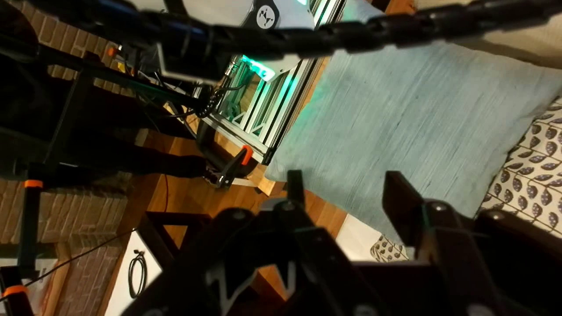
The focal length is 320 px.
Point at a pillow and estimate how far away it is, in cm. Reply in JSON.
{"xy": [422, 111], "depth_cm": 47.8}
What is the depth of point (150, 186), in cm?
260.0
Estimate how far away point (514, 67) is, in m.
0.466
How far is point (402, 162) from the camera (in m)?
0.483
